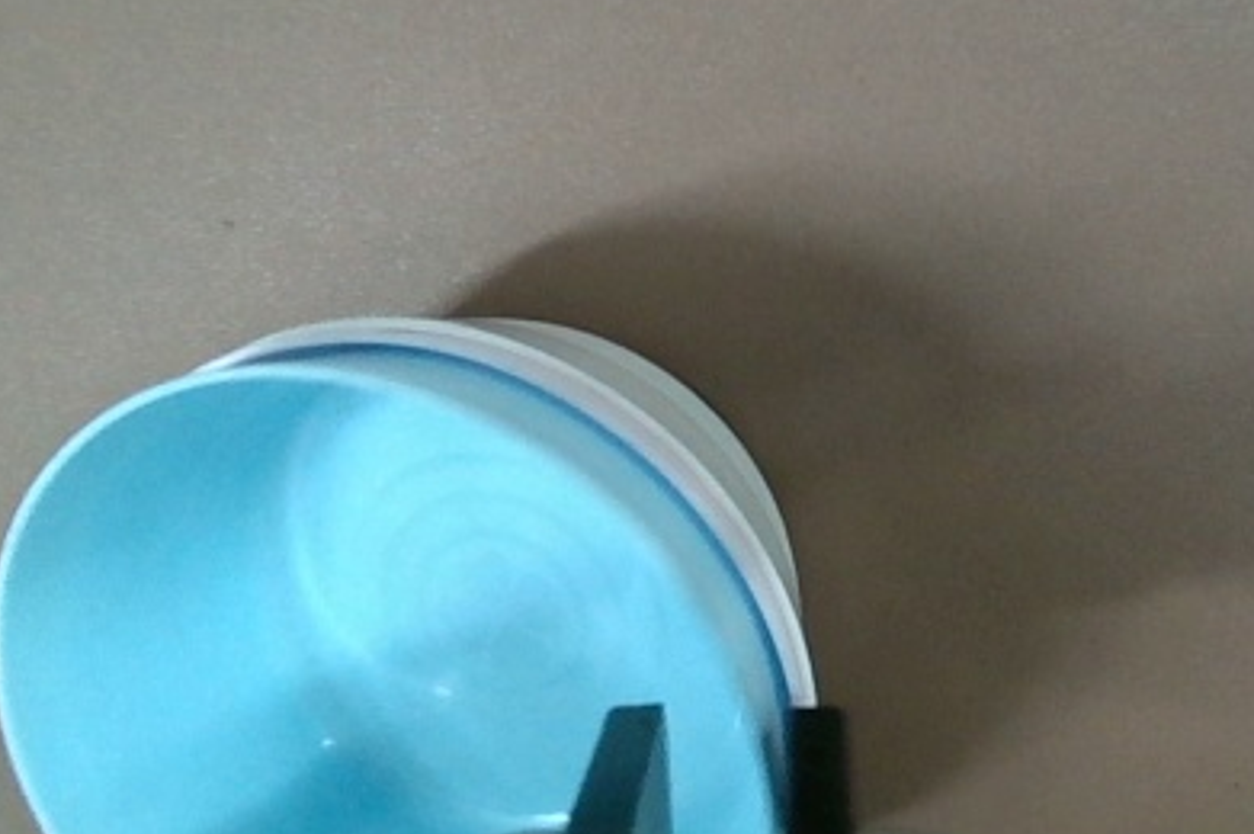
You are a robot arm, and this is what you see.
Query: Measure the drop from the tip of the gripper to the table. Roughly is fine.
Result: 62 mm.
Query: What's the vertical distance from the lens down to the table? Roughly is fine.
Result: 204 mm.
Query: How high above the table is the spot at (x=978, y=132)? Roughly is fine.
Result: 0 mm.
